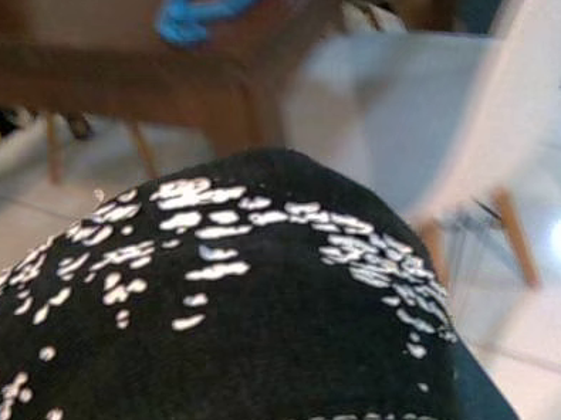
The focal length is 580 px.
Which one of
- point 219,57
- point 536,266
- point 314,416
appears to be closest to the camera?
point 314,416

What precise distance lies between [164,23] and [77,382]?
0.360m

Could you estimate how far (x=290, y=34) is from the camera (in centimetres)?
39.3

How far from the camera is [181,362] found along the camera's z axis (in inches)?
2.82

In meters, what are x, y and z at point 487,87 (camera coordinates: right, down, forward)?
(0.169, -0.101, 0.470)

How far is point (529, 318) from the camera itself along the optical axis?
100.6 centimetres

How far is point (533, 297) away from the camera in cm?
103.7

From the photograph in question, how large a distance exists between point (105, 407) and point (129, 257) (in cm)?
2.0

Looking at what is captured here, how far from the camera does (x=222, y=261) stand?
0.257 ft

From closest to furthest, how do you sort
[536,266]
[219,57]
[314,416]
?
[314,416]
[219,57]
[536,266]

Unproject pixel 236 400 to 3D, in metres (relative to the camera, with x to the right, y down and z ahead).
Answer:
(-0.005, 0.022, 0.068)

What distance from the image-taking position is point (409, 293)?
81 millimetres

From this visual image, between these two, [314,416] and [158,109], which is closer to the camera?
[314,416]

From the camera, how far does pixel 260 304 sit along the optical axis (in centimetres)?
7.4

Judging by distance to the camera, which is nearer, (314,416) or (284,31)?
(314,416)

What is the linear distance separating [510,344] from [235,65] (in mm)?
805

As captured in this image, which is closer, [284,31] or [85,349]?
[85,349]

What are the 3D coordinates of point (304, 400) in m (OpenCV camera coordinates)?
(0.003, 0.022, 0.066)

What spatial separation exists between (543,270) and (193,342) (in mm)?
1130

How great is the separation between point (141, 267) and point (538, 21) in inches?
17.98

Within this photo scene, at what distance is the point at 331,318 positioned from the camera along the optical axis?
7.3 cm

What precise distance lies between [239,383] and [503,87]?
0.463m

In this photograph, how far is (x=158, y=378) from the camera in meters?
0.072
